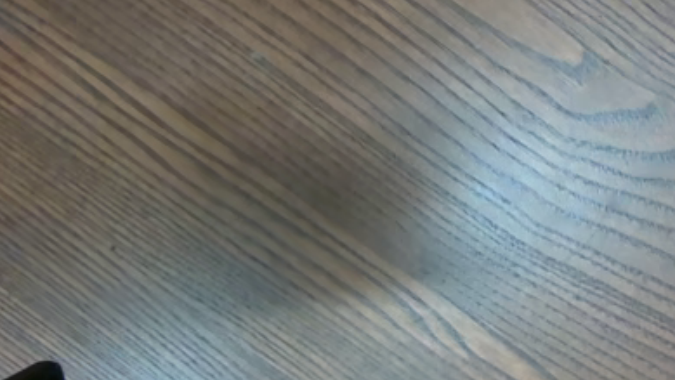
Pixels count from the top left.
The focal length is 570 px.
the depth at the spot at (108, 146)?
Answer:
Roughly 250 mm from the viewpoint.
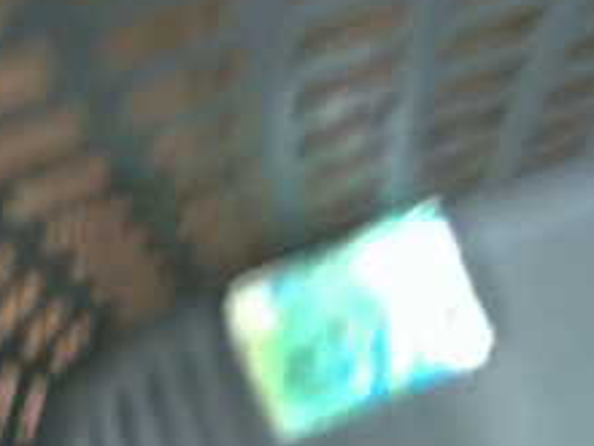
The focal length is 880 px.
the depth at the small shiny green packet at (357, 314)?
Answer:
Roughly 281 mm from the viewpoint.
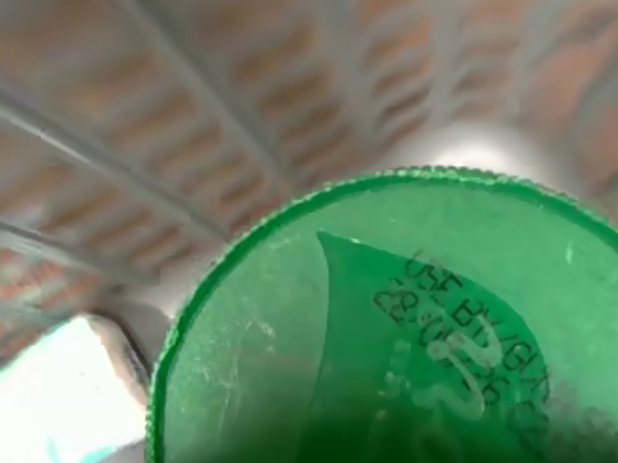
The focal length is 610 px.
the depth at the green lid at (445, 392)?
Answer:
Roughly 68 mm from the viewpoint.
